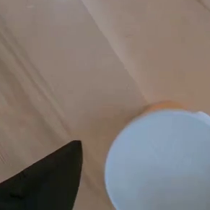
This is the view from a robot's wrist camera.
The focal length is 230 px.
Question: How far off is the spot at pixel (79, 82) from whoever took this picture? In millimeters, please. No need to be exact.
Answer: 148 mm

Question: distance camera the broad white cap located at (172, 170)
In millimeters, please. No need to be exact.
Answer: 73 mm

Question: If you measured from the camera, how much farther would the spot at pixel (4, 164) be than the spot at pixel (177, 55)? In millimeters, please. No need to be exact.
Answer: 35 mm

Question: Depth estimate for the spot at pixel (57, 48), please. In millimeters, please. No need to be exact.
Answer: 149 mm

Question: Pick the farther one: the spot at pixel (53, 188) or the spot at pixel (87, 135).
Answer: The spot at pixel (87, 135)

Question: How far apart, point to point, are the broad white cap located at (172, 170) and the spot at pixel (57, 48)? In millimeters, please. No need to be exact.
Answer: 107 mm

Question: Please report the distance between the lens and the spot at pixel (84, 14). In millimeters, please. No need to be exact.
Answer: 143 mm

